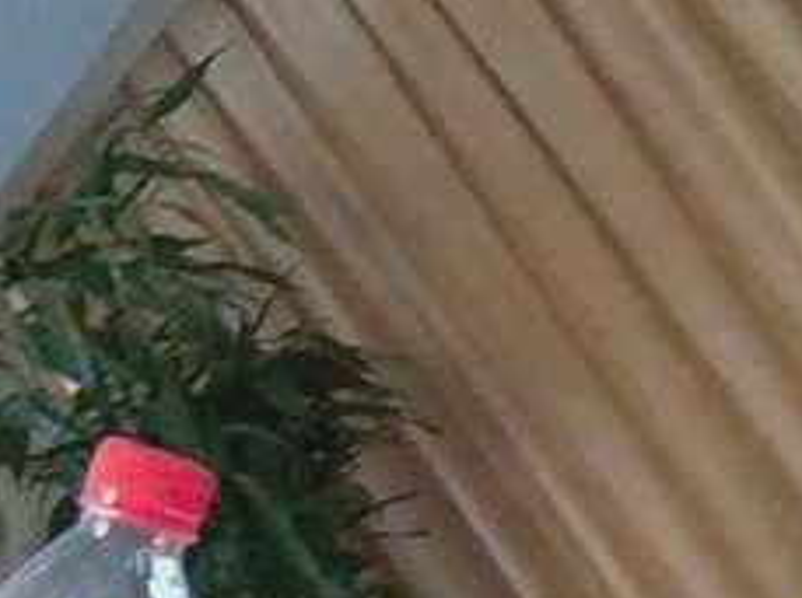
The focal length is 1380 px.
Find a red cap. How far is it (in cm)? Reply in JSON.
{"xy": [145, 487], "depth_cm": 34.0}
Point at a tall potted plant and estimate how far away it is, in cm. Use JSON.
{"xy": [92, 312], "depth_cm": 241.2}
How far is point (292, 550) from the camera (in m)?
2.142
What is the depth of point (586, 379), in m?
2.641
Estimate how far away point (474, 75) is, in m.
2.558
